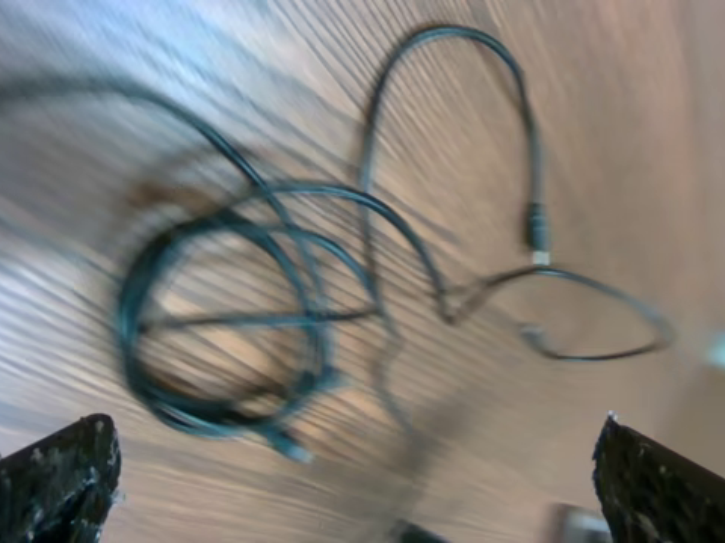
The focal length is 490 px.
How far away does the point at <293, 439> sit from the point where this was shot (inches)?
12.0 inches
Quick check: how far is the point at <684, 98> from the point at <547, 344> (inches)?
9.7 inches
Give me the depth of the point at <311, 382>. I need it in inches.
11.6 inches
